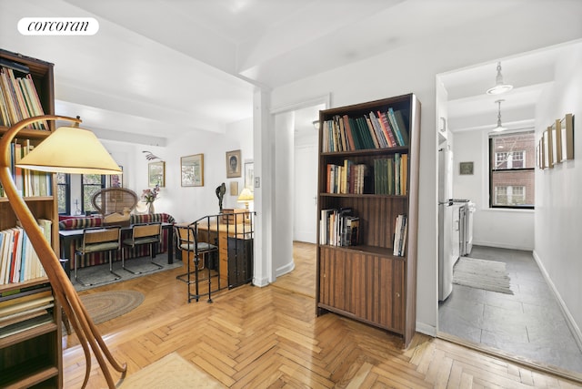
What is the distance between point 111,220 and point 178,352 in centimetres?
320

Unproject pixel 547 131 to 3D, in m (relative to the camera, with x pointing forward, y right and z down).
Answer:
(3.24, 3.19, -0.78)

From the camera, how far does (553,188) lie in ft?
10.4

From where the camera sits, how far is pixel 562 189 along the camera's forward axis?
109 inches

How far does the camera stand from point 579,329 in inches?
82.6

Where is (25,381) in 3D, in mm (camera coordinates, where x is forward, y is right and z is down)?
(1440, -1469, 1029)

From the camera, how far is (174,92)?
386 cm

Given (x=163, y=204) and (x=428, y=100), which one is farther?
(x=163, y=204)

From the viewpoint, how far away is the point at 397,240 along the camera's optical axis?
212 cm

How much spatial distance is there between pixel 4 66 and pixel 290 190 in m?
2.99

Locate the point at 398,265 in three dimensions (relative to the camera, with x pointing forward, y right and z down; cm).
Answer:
(210, 87, 57)

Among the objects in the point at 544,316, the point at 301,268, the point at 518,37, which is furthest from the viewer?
the point at 301,268

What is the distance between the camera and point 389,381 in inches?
66.9

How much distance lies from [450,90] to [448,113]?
1.59m

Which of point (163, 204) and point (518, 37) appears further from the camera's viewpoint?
point (163, 204)

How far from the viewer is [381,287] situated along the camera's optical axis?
7.14 ft

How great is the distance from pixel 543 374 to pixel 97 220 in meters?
5.43

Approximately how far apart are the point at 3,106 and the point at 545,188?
5.68m

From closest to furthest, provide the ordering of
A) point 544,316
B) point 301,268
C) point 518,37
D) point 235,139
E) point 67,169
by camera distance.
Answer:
point 67,169
point 518,37
point 544,316
point 301,268
point 235,139

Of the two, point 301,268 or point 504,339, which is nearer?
point 504,339

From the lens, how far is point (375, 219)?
250 cm

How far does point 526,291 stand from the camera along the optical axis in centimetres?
316

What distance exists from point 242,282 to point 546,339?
304 cm
